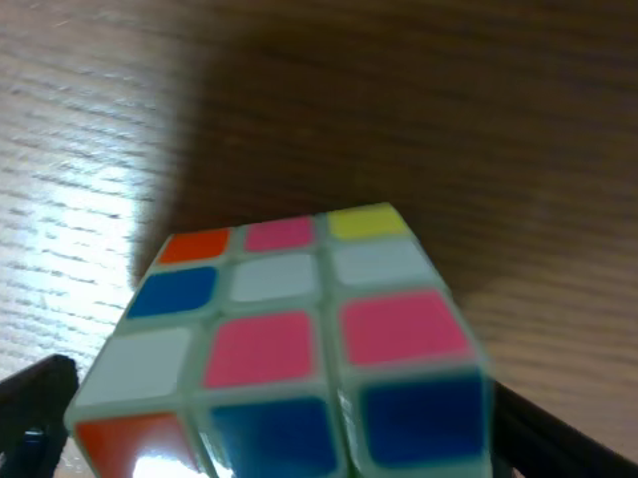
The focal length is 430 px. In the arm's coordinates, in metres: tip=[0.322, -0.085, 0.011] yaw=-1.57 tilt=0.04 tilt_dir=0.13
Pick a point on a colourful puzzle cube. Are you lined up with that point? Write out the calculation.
Colourful puzzle cube: at (290, 367)
Spot straight below the gripper: (258, 329)
Error right in the picture ~ 0.005 m
Error up in the picture ~ 0.029 m, ignoring height (the point only appears below the landing spot because of the viewpoint)
Picture right, in the arm's axes = (cos(yaw), sin(yaw)) = (cos(-1.57), sin(-1.57)) = (0.001, -1.000)
Picture up, in the arm's axes = (-sin(yaw), cos(yaw)) = (1.000, 0.001)
Move = error right * picture right + error up * picture up = 0.005 * (0.001, -1.000) + 0.029 * (1.000, 0.001) = (0.029, -0.005) m
Goal = tip + move = (0.322, -0.085) + (0.029, -0.005) = (0.351, -0.090) m
Length of the move = sqrt(0.029**2 + (-0.005)**2) = 0.029 m
Lined up (within 0.02 m)? 0.029 >= 0.02, so no
